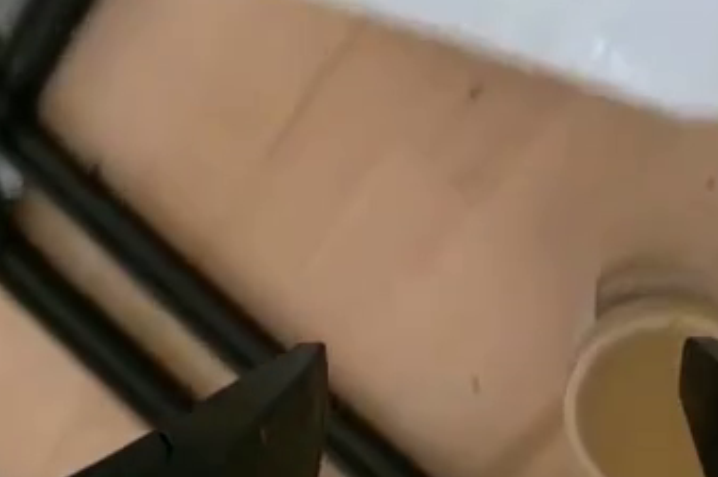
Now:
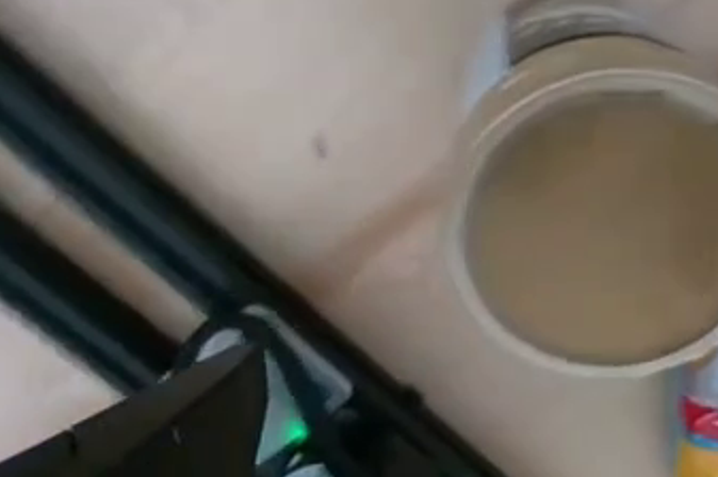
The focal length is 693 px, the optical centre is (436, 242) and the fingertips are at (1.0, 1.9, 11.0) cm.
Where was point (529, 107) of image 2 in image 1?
[602, 345]
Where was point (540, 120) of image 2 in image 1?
[608, 353]
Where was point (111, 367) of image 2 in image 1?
out of view
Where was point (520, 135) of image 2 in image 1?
[600, 364]
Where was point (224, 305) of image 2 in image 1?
out of view
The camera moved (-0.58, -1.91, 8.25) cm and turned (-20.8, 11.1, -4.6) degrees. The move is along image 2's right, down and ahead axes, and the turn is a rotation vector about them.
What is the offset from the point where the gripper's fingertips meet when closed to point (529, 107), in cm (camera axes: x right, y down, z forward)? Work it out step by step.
In image 1: (602, 345)
Lens distortion: small
Without the rotation = (602, 345) rotated by (20.8, -11.1, 4.6) degrees = (466, 98)
Shift in x = 466 - 529 = -63 px
Pixels from centre = 466 - 436 = 30 px
Depth = (focal length * move right - pixels from centre * move ahead) / shift = (693 * (-0.58) - 30 * 8.25) / (-63) = (-401.94 - 247.5) / (-63) = -649.44 / (-63) = 10.3 cm
Right of the camera = (x - centre x) * depth / focal length = (529 - 436) * 10.3 / 693 = 1.4 cm
Down from the camera = (y - centre y) * depth / focal length = (107 - 242) * 10.3 / 693 = -2.0 cm
From the fingertips = (right, down, depth) - fingertips = (1.4, -2.0, 10.3) - (1.0, 1.9, 11.0) = (0.4, -3.9, -0.7) cm
If I closed now, would that point be between the fingertips? no
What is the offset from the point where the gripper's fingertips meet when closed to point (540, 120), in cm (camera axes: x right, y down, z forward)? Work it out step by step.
In image 1: (608, 353)
Lens distortion: small
Without the rotation = (608, 353) rotated by (20.8, -11.1, 4.6) degrees = (471, 106)
Shift in x = 471 - 540 = -69 px
Pixels from centre = 471 - 436 = 35 px
Depth = (focal length * move right - pixels from centre * move ahead) / shift = (693 * (-0.58) - 35 * 8.25) / (-69) = (-401.94 - 288.75) / (-69) = -690.69 / (-69) = 10.0 cm
Right of the camera = (x - centre x) * depth / focal length = (540 - 436) * 10.0 / 693 = 1.5 cm
Down from the camera = (y - centre y) * depth / focal length = (120 - 242) * 10.0 / 693 = -1.8 cm
From the fingertips = (right, down, depth) - fingertips = (1.5, -1.8, 10.0) - (1.0, 1.9, 11.0) = (0.5, -3.7, -1.0) cm
If I closed now, would that point be between the fingertips? no
